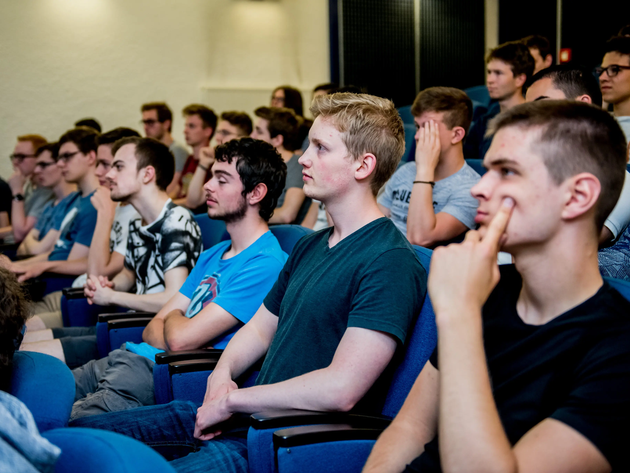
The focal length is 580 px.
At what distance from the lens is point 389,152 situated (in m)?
1.53

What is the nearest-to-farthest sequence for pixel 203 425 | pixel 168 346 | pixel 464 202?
pixel 203 425 → pixel 168 346 → pixel 464 202

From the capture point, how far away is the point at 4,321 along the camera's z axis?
1106 mm

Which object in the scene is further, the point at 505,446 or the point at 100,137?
the point at 100,137

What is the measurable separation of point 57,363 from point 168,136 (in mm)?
4271

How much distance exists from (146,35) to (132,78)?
48cm

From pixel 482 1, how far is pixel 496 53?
3641 millimetres

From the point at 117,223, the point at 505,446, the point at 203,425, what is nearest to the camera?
the point at 505,446

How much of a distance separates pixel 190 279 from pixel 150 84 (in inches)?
181

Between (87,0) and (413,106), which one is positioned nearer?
(413,106)

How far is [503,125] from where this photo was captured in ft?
3.33

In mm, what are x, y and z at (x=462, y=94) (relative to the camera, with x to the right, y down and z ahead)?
(664, -639, 2607)

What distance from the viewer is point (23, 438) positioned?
79 cm

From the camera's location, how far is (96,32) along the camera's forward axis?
5957mm

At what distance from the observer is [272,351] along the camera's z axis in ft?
4.81

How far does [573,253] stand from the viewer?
94 centimetres

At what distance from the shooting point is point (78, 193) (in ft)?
12.3

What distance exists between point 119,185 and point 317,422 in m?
1.76

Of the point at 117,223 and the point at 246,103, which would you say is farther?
the point at 246,103

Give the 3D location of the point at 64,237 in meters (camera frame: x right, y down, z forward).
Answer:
(-1.50, 0.00, 3.41)

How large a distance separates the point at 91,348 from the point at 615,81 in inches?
111

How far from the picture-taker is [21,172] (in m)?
5.14

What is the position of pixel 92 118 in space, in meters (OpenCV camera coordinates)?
(-2.32, -1.23, 5.97)
